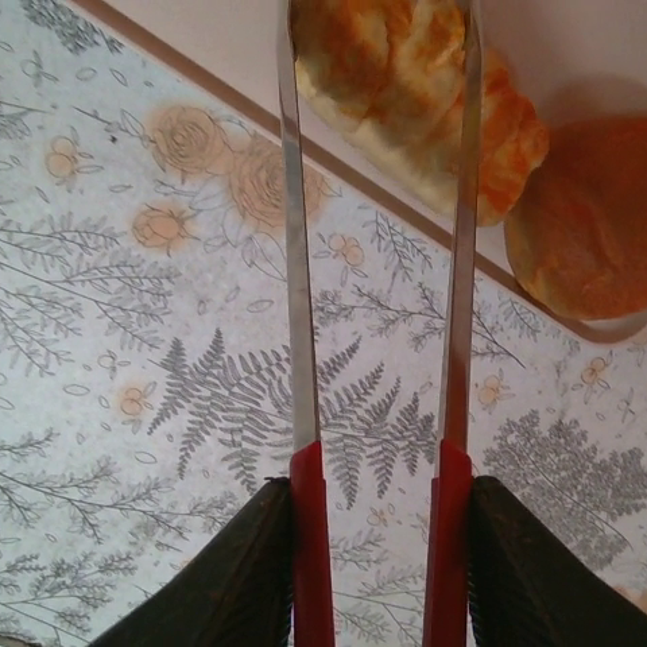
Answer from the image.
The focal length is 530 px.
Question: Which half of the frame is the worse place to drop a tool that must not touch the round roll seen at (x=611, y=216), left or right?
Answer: right

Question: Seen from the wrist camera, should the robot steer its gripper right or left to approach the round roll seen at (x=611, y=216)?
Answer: right

